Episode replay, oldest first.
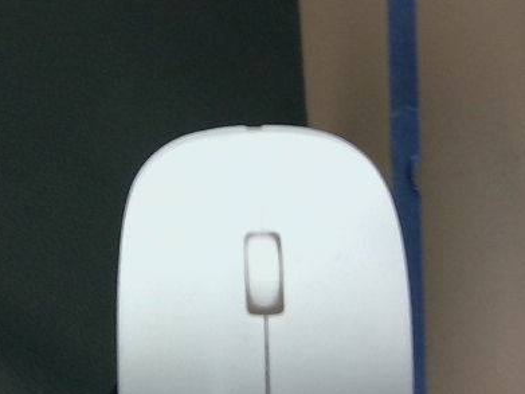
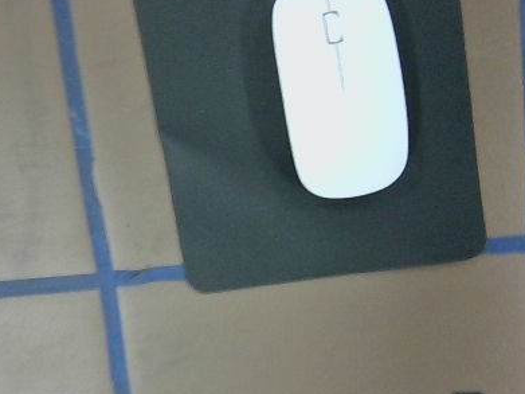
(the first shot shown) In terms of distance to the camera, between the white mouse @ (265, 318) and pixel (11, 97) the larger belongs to pixel (11, 97).
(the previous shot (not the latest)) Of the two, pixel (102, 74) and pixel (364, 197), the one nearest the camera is pixel (364, 197).
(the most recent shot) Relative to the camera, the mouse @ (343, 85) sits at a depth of 29.9 centimetres.
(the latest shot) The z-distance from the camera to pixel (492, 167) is 33.4 centimetres.
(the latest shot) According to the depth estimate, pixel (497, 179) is 33.6 centimetres from the camera.
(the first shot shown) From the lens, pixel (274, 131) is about 12.1 centimetres away.
